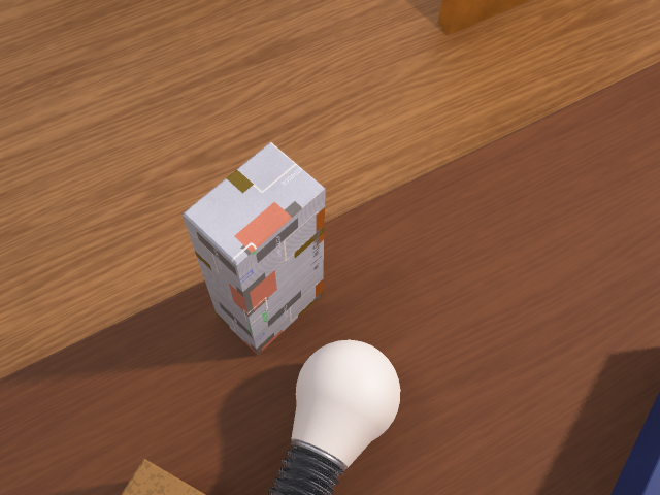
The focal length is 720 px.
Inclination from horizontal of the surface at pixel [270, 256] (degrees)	90
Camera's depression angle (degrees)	64
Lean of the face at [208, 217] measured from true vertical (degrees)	90
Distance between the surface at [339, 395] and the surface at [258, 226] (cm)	8.0
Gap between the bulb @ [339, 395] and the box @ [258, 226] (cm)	2.3
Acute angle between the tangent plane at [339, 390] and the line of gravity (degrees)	74
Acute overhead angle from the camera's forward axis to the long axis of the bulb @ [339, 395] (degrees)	23
